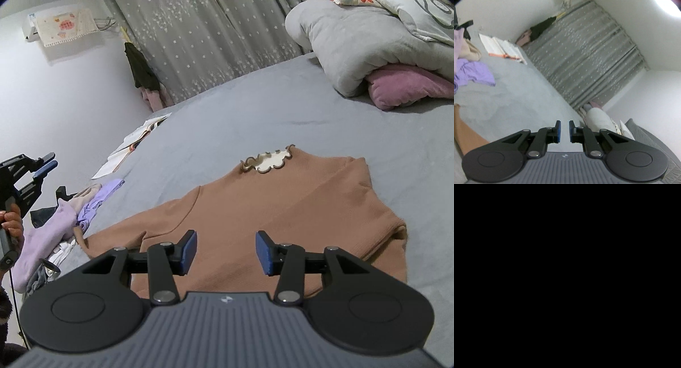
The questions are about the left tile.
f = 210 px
Pixel [135, 108] has a depth from the camera of 223.6 cm.
The grey bed located at [255, 113] has a depth from the camera of 60.2 cm.
The distance between the lens and the grey duvet located at [354, 48] is 30.8 cm.
Measured from the camera, the closer of the frilled collar located at [268, 161] and pixel [236, 25] is the frilled collar located at [268, 161].
The direct distance between pixel [80, 196] and the grey duvet located at [354, 48] works out to 103.2 cm.
The estimated distance from pixel [366, 49] to the frilled collar located at [268, 161] is 30.8 cm.
